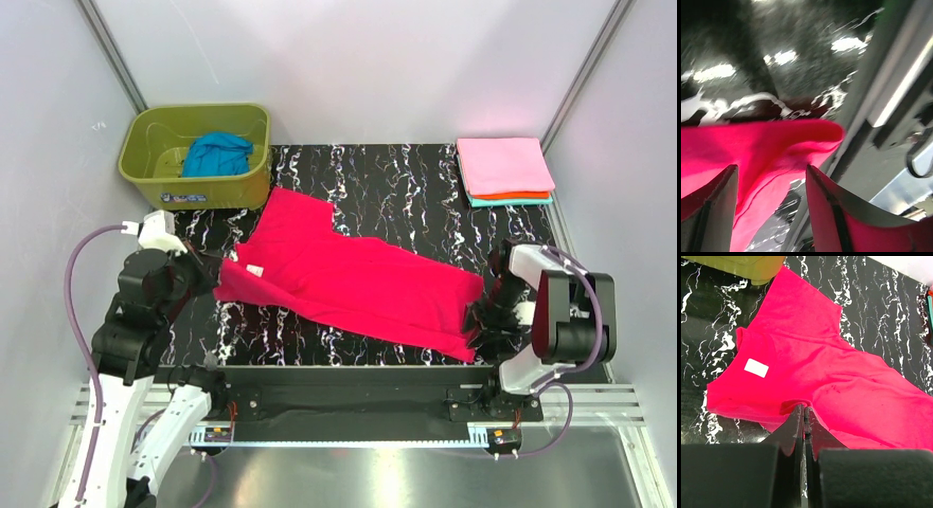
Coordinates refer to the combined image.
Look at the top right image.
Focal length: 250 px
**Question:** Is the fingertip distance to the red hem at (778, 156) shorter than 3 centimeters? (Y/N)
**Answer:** Y

